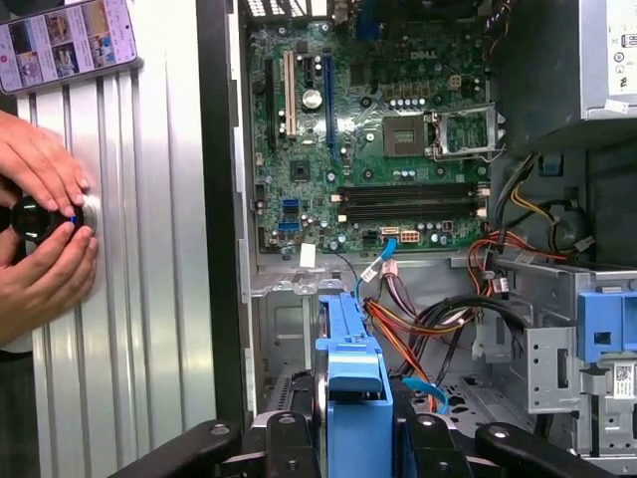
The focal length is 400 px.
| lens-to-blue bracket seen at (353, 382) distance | 0.129m |
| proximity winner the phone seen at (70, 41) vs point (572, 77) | Point (572, 77) |
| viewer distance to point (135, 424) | 0.450m |
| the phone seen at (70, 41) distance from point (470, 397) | 0.568m |
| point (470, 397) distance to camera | 0.394m |
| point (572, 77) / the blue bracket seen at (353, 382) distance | 0.274m |
